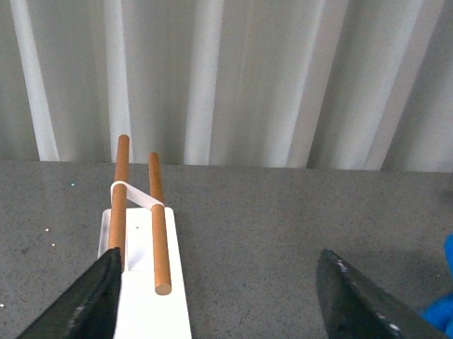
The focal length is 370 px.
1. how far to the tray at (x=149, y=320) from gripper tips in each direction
4.5 centimeters to the left, 27.1 centimeters down, 20.8 centimeters forward.
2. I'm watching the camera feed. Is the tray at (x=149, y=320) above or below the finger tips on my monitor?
Below.
